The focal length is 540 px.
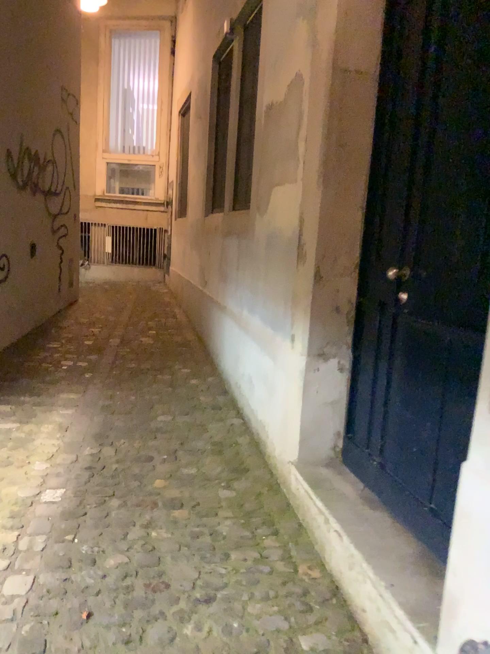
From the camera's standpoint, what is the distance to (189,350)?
13.9ft

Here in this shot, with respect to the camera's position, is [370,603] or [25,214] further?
[25,214]

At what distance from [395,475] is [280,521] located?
1.67 feet

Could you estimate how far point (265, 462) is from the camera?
8.54ft

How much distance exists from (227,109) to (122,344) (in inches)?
80.3

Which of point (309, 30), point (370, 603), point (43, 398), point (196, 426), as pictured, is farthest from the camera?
point (43, 398)

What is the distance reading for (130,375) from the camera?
3592 mm

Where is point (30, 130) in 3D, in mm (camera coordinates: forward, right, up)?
(4262, -1683, 1493)

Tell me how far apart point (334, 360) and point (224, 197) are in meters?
2.47

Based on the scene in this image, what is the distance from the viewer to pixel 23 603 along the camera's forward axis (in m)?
1.65

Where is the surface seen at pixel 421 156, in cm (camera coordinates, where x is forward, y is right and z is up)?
(182, 59, 55)

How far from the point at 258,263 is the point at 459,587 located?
1.99 m

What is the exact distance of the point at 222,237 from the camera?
153 inches

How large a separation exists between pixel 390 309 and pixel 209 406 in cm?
152

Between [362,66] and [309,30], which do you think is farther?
[309,30]

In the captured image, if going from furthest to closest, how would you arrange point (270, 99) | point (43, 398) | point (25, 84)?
point (25, 84), point (43, 398), point (270, 99)

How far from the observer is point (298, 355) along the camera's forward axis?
2279mm

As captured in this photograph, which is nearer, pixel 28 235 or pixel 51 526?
pixel 51 526

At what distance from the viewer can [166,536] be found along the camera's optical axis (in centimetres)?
199

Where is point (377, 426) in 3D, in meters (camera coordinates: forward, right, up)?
(2.09, 0.52, -0.41)

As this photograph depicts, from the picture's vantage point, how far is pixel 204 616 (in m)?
1.63

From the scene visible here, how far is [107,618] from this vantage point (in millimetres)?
1597

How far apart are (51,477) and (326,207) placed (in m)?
1.62
